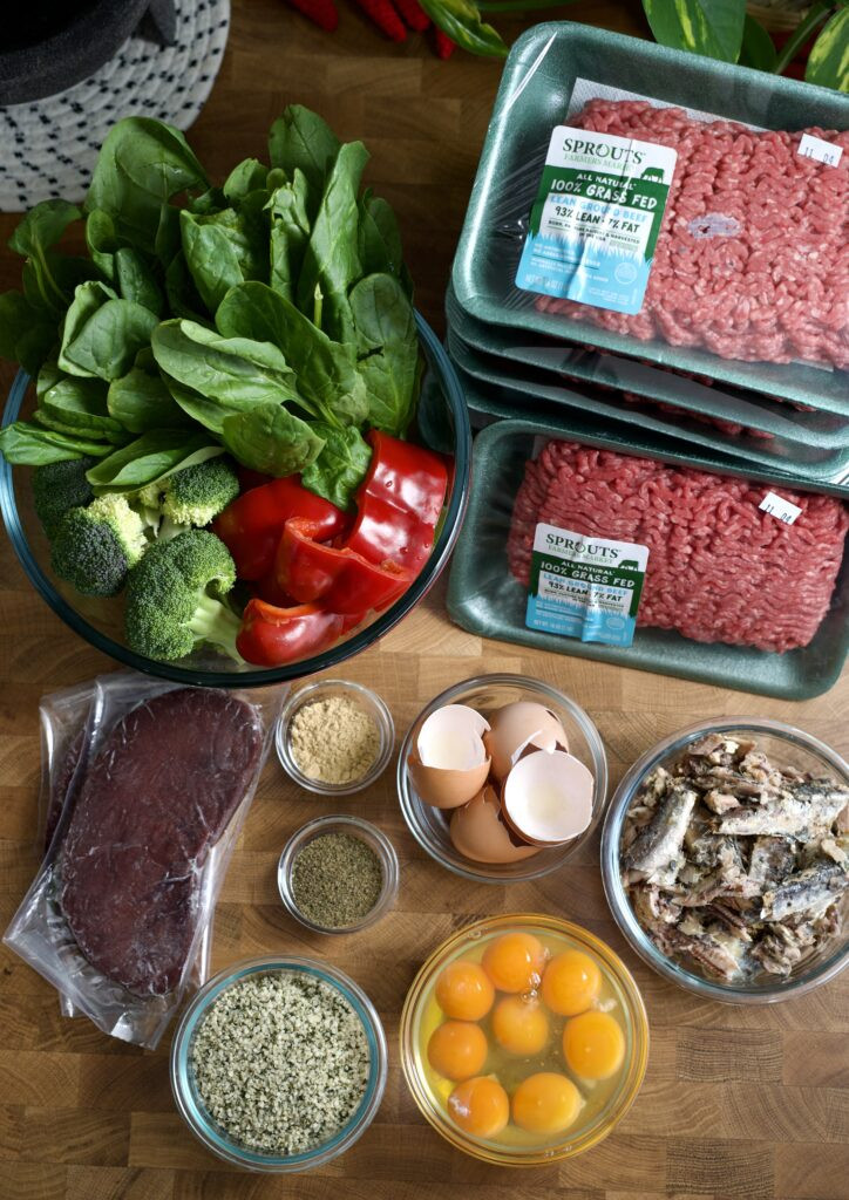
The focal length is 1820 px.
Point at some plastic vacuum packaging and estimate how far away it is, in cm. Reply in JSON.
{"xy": [60, 776], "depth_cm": 101.4}
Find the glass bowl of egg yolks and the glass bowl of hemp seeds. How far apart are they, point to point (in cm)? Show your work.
Glass bowl of egg yolks: at (522, 1041), depth ~ 96.4 cm
Glass bowl of hemp seeds: at (279, 1064), depth ~ 97.6 cm
Gap in the image plane ~ 13.1 cm
Depth gap = 97.6 - 96.4 = 1.2 cm
Distance = sqrt(gap in the image plane**2 + depth gap**2) = sqrt(13.1**2 + 1.2**2) = 13.2 cm
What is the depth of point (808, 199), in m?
0.878
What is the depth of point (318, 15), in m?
1.030
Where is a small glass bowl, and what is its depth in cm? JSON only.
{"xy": [581, 1130], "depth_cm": 96.3}
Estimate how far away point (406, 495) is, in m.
0.912
